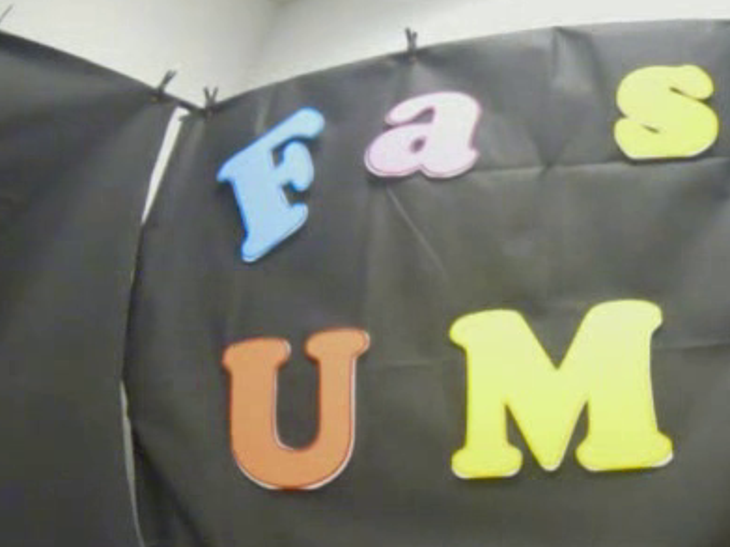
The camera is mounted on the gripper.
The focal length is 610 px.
| distance camera to the surface at x=452, y=43 | 125 centimeters |
| sensor-to-surface at x=320, y=279 distance | 113 centimeters |
| closer to camera (the surface at x=463, y=152 vs the surface at x=346, y=40) | The surface at x=463, y=152 |
| the surface at x=471, y=168 distance from lens | 109 centimeters |
| the surface at x=525, y=254 depth value | 98 centimeters |
| estimated depth of the surface at x=400, y=420 | 96 centimeters |
| the surface at x=471, y=168 ↔ the surface at x=346, y=40 distance | 68 centimeters |
